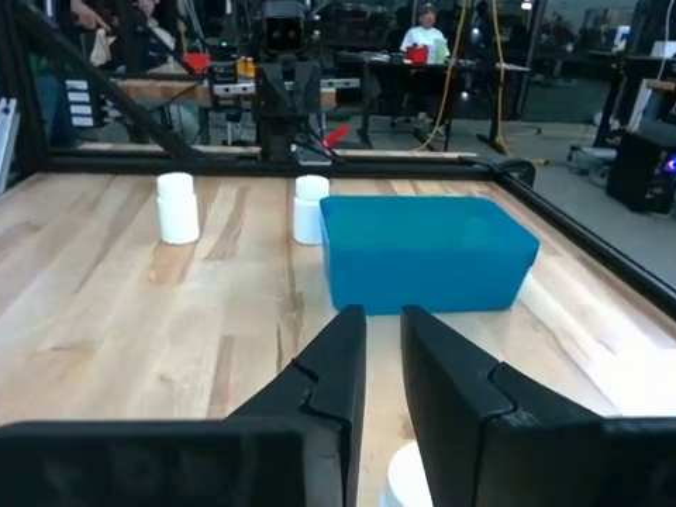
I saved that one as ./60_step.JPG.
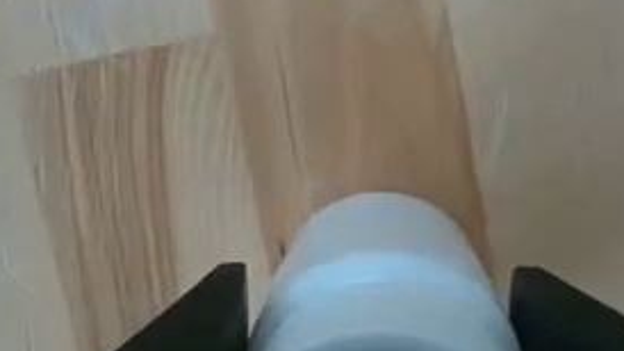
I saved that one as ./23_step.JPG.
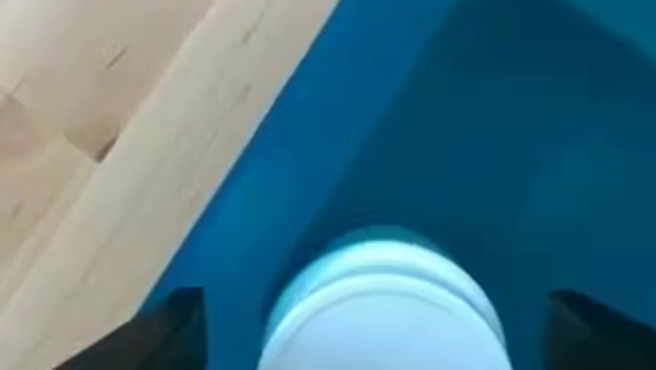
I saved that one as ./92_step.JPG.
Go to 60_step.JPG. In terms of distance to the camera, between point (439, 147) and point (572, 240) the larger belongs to point (439, 147).
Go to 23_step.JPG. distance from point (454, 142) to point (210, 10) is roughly 2 in
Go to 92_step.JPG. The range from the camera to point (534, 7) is 6 in.
